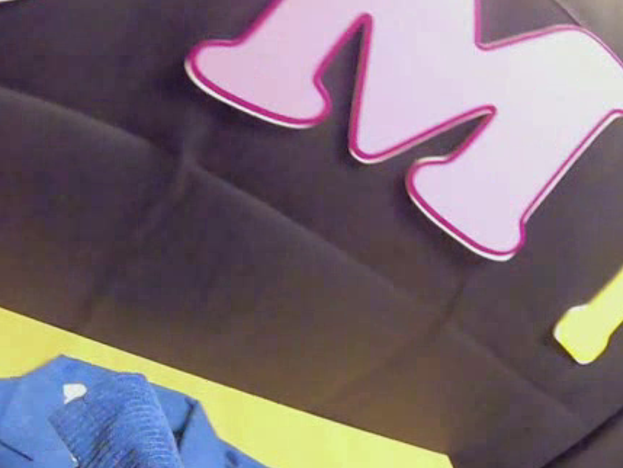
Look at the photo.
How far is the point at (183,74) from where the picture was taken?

13.7 inches

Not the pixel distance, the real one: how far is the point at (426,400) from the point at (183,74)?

21.0 inches

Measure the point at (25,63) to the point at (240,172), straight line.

8.3 inches

